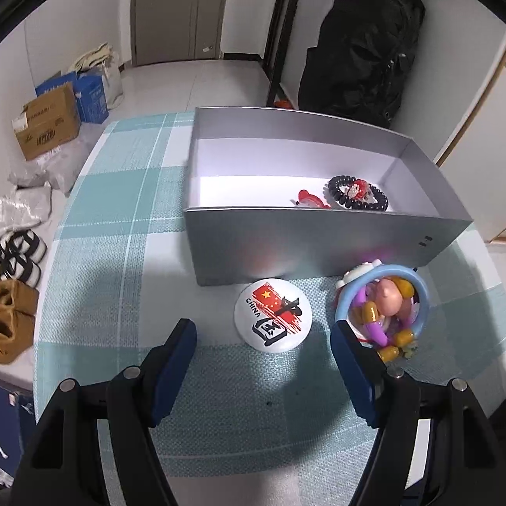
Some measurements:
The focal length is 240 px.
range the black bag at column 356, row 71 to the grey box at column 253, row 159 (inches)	14
